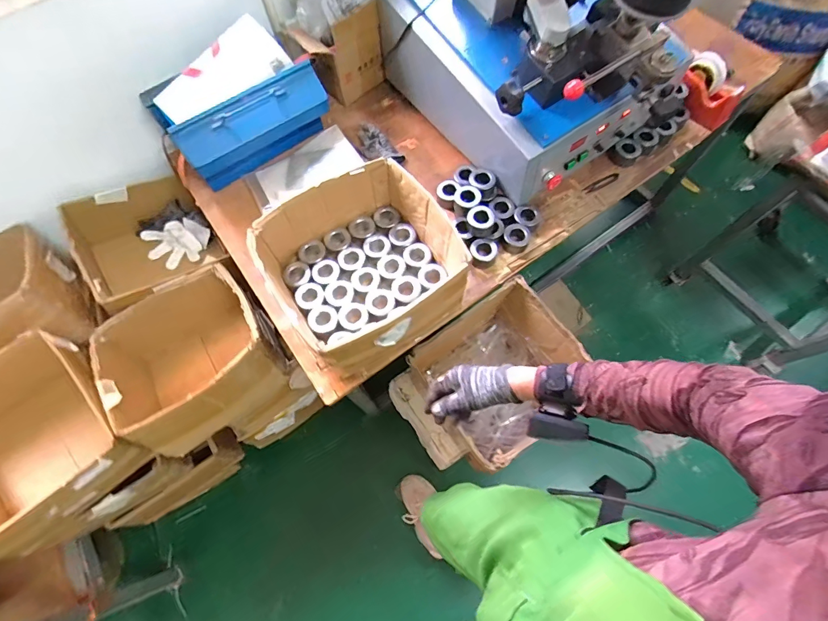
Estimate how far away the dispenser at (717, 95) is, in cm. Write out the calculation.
Opposite edges: (713, 51), (713, 131)
Physical size: about 20.4 cm
Apparent size = 131 - 51 = 80 px
Focal length: about 390 px
Depth = focal length * physical size / apparent size = 390 * 20.4 / 80 = 99.4 cm
